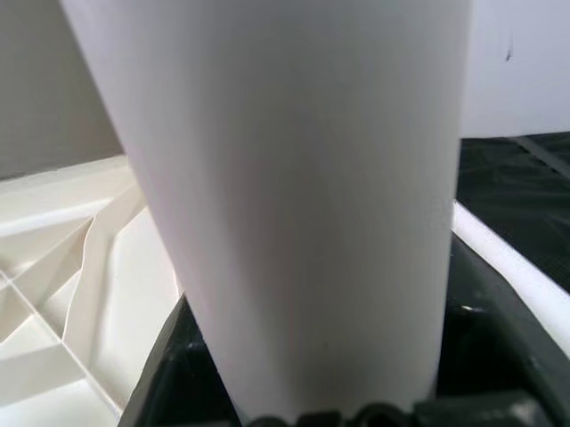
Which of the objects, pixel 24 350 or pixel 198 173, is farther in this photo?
pixel 24 350

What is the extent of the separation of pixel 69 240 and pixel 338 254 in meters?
0.340

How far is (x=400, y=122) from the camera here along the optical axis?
0.047 m

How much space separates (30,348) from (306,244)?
0.246 metres

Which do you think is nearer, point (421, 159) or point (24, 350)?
point (421, 159)

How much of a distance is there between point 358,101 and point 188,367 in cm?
5.0

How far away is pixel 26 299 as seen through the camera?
10.20 inches

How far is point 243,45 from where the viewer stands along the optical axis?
0.042m

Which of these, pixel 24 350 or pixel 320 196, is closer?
pixel 320 196

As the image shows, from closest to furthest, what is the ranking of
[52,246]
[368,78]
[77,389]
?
[368,78] < [77,389] < [52,246]

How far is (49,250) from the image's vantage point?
306 mm

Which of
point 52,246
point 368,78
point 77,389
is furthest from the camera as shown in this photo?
point 52,246

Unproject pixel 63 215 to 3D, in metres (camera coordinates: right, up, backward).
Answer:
(-0.229, -0.007, -0.370)

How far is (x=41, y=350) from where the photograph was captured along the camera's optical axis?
0.218m

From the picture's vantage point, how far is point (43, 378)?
20.3 centimetres

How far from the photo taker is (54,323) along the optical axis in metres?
0.240

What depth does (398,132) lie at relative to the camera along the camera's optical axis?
48 millimetres

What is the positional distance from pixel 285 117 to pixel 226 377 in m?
0.045

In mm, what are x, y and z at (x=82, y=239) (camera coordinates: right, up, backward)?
(-187, -29, -330)

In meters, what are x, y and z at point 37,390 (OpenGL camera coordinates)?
(-0.136, -0.100, -0.198)

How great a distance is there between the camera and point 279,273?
5.4 centimetres

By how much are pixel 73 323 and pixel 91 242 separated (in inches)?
4.08

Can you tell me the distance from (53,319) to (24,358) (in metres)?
0.035
